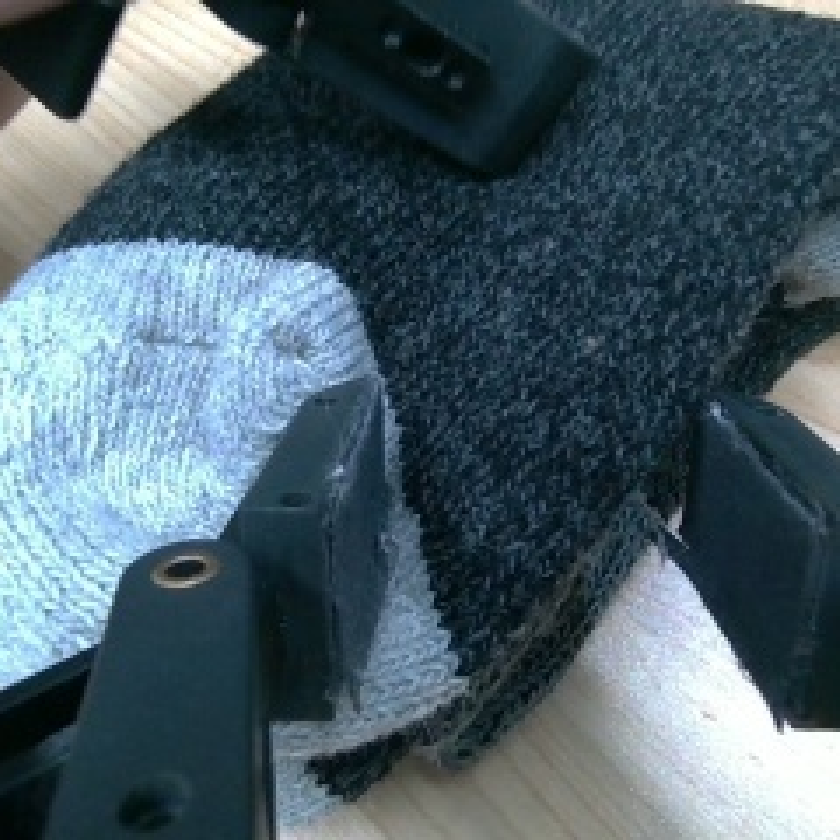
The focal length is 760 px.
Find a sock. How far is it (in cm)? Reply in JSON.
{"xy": [757, 180], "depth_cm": 12.0}
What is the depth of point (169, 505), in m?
0.092
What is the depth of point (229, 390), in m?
0.107
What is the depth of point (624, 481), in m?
0.105
